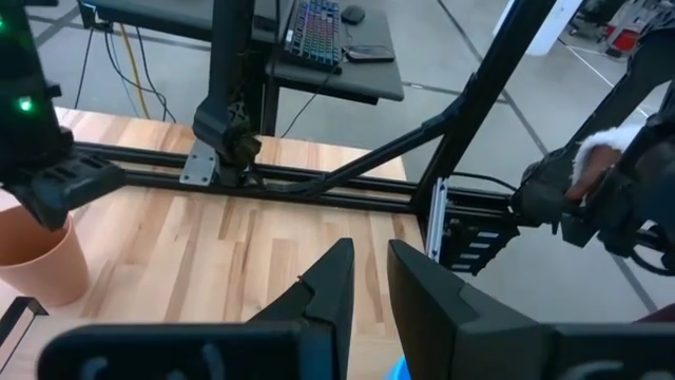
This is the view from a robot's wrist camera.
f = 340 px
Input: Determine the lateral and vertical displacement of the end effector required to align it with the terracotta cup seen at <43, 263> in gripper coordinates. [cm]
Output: You'd move 32.9 centimetres left and 13.8 centimetres down.
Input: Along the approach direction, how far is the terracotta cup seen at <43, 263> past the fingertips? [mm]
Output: Close to 217 millimetres.
